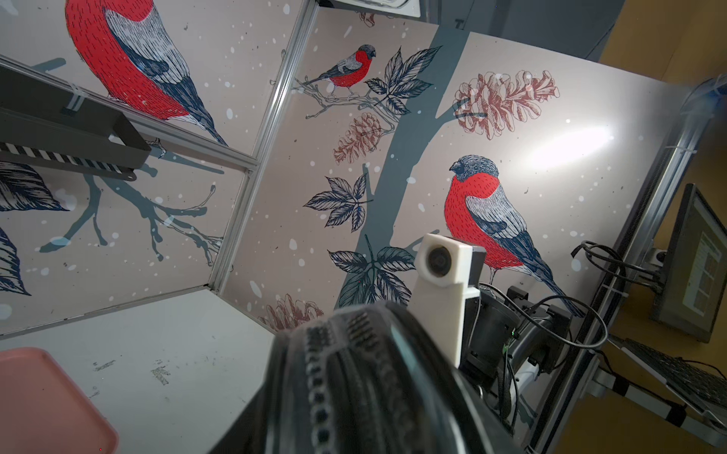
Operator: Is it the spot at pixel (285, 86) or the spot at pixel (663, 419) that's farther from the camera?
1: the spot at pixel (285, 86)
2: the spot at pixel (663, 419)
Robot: 1
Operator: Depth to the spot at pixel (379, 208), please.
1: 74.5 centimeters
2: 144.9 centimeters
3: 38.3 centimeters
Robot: 1
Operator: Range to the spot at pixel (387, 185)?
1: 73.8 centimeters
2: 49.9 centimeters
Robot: 1
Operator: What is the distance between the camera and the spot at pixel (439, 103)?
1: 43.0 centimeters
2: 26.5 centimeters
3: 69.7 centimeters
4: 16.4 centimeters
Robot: 3
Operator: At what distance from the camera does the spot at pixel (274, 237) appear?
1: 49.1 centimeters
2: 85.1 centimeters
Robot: 2
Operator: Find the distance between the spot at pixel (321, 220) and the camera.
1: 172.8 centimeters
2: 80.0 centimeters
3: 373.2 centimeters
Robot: 2
